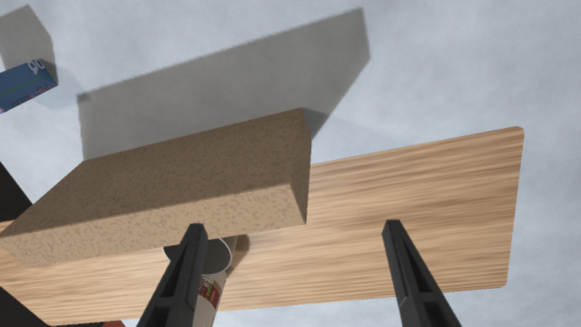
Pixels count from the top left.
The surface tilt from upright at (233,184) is 0°.
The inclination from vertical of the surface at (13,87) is 0°.
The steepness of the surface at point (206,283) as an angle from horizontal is 90°.
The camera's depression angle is 56°.
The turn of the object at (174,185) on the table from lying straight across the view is 17°.
